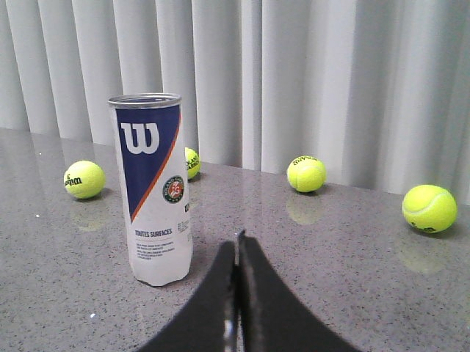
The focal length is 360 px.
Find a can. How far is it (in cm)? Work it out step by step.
Location: (145, 120)
Endpoints: (121, 192), (186, 186)
Size in the image = √((186 - 121)² + (192 - 186)²) = 65 px
Physical size ≈ 6.6 cm
Distance from the camera = focal length × physical size / size in the image = 360 × 6.6 / 65 = 36.6 cm
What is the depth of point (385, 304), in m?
0.38
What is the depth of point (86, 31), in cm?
89.4
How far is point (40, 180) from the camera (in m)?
0.76
